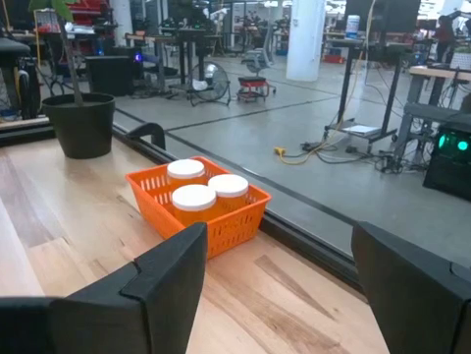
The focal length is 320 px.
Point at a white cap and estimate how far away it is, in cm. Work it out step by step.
Pixel: (231, 186)
Edges: (208, 185), (247, 185)
Span in the image = 247 - 208 = 39 px
Actual span ~ 4.4 cm
Depth = focal length * actual span / span in the image = 320 * 4.4 / 39 = 36.1 cm
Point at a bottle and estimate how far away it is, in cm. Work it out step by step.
Pixel: (193, 197)
Edges: (174, 209), (214, 199)
Span in the image = sqrt((214 - 174)**2 + (209 - 199)**2) = 41 px
Actual span ~ 4.2 cm
Depth = focal length * actual span / span in the image = 320 * 4.2 / 41 = 32.8 cm
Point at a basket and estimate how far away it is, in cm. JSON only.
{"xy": [233, 229], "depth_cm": 34.2}
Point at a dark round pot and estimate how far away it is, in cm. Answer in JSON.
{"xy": [82, 123], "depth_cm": 54.2}
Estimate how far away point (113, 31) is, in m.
4.780
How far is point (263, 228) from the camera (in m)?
0.398
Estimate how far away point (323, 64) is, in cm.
545.4
